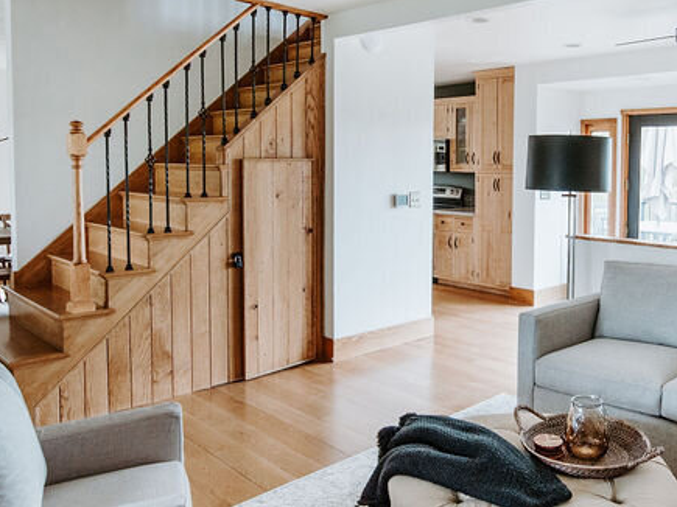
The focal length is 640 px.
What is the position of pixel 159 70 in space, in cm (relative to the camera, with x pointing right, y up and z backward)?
(-132, 145, -531)

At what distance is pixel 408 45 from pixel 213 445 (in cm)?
308

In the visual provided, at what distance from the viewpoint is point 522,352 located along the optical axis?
3338mm

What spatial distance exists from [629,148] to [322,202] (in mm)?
3788

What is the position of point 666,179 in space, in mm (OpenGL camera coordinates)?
(3506, 783, -6237)

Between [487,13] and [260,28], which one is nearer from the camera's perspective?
[487,13]

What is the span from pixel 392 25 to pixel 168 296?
2185 millimetres

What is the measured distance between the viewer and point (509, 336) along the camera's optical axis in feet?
17.4

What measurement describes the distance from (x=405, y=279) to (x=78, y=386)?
2.30 meters

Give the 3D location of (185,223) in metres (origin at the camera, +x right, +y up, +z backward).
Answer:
(-0.91, 0.21, -4.37)

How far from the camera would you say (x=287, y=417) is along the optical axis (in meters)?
3.83

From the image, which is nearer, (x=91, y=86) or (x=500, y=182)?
(x=91, y=86)

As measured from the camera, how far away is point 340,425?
3.66 m

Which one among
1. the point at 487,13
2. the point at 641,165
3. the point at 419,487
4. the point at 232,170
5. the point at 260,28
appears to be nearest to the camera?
the point at 419,487

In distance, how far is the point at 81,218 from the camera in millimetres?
3949

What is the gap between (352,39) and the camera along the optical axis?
14.9 ft

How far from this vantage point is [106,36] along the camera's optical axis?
5.01 m

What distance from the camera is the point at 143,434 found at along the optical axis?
230cm

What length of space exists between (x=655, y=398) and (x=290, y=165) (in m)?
2.83

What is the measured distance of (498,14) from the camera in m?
4.19

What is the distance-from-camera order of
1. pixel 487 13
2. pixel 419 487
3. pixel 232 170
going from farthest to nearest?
pixel 232 170
pixel 487 13
pixel 419 487

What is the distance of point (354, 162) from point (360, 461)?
7.37 feet

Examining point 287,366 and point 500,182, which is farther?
point 500,182
